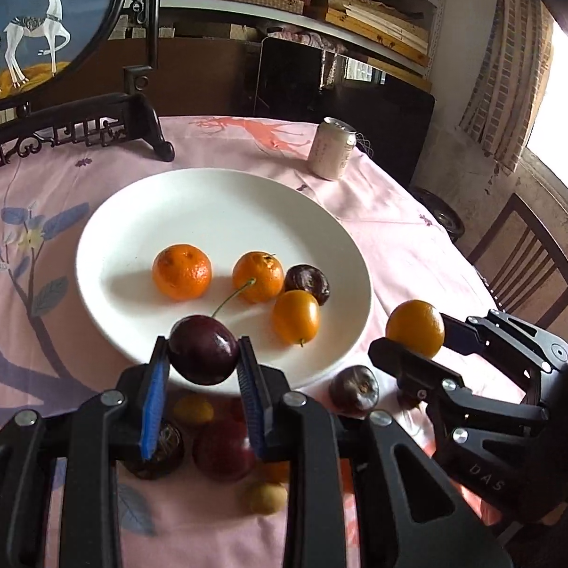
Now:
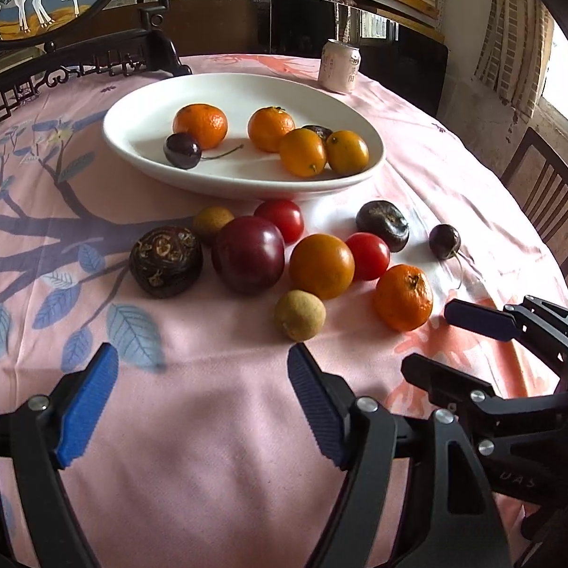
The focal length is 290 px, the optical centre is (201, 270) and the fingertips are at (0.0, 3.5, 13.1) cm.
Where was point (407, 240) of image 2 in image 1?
[374, 406]
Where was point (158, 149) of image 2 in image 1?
[137, 291]
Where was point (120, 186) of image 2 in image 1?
[97, 340]
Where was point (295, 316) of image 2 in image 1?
[261, 507]
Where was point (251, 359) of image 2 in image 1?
[224, 527]
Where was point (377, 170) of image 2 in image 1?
[364, 331]
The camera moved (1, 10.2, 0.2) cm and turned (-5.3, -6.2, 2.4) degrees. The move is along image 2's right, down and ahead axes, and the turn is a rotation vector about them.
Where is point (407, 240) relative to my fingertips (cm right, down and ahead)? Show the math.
Same point in image 1: (374, 406)
Lens distortion: too large to triangulate
Estimated depth ≈ 16.5 cm
Right of the camera ≈ 14.4 cm
Down from the camera ≈ -2.1 cm
From the fingertips = (right, down, depth) - fingertips = (14.4, -2.1, 16.5) - (0.0, 3.5, 13.1) = (14.4, -5.6, 3.4) cm
If I closed now, would that point be between the fingertips? no
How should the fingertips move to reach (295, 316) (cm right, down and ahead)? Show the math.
Same point in image 1: (261, 507)
Lens distortion: too large to triangulate
Estimated depth ≈ 13.2 cm
Right of the camera ≈ 4.5 cm
Down from the camera ≈ 2.2 cm
From the fingertips = (right, down, depth) - fingertips = (4.5, 2.2, 13.2) - (0.0, 3.5, 13.1) = (4.5, -1.3, 0.1) cm
If I closed now, would that point be between the fingertips? maybe
